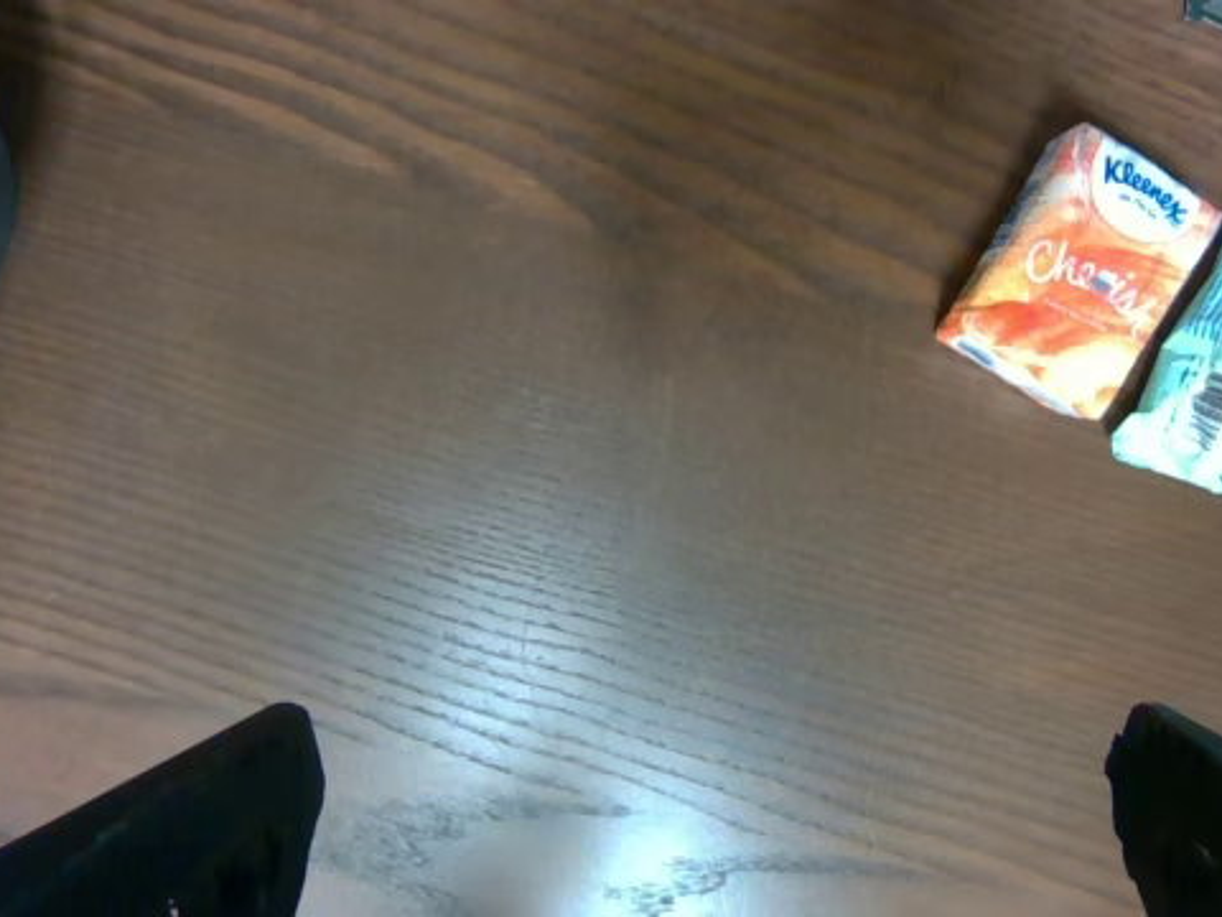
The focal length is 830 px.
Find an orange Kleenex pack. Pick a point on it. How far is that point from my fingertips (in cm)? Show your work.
Where the fingertips would meet: at (698, 753), depth ≈ 9.5 cm
Orange Kleenex pack: at (1106, 233), depth ≈ 24.0 cm
Forward = object depth - fingertip depth = 24.0 - 9.5 = 14.5 cm
Right of the fingertips ≈ 11.7 cm
Down from the fingertips ≈ -10.0 cm
Straight-line distance = √(forward² + right² + down²) = √(14.5² + 11.7² + (-10.0)²) = 21.1 cm
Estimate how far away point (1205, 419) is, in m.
0.25
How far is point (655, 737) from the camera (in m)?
0.28
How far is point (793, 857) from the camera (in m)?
0.28
